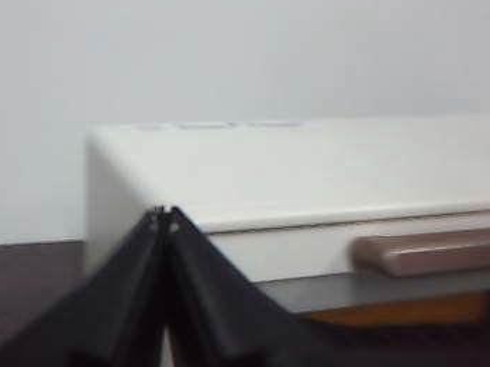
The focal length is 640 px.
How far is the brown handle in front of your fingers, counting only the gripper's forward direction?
0.130 meters
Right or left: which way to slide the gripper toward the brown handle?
right
